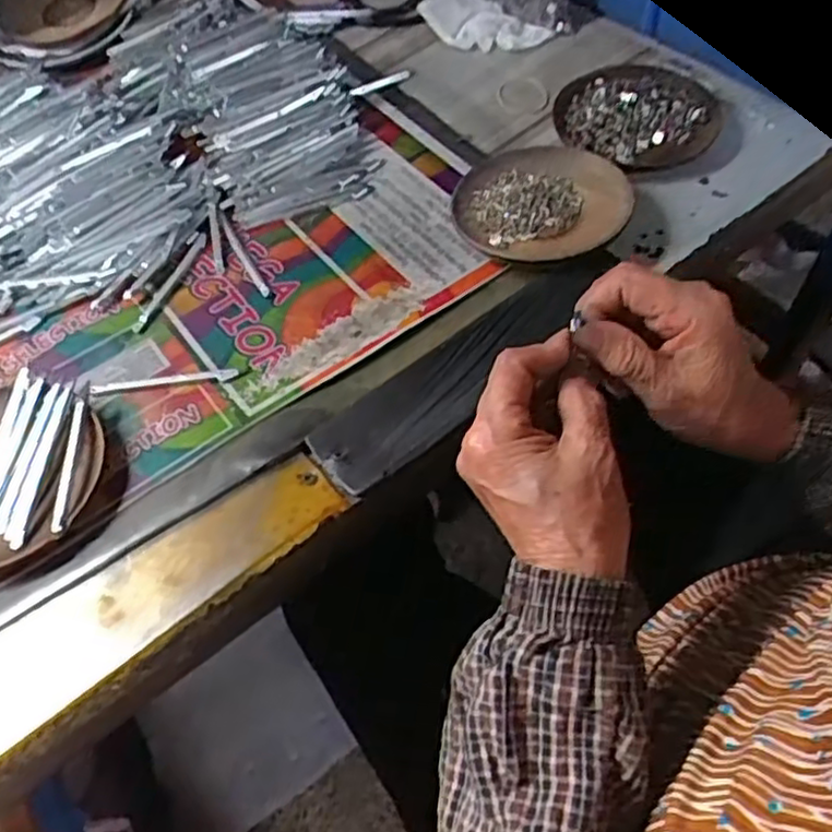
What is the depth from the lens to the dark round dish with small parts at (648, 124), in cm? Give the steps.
Edges: (552, 117), (723, 117)
Real size across the view ≈ 12.3 cm
Size in the image = 723 - 552 = 171 px
Focal length ≈ 750 px
Depth = focal length * real size / size in the image = 750 * 12.3 / 171 = 53.9 cm
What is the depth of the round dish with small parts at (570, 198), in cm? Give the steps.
Edges: (451, 203), (635, 203)
Real size across the view ≈ 12.3 cm
Size in the image = 635 - 451 = 184 px
Depth = focal length * real size / size in the image = 750 * 12.3 / 184 = 50.1 cm
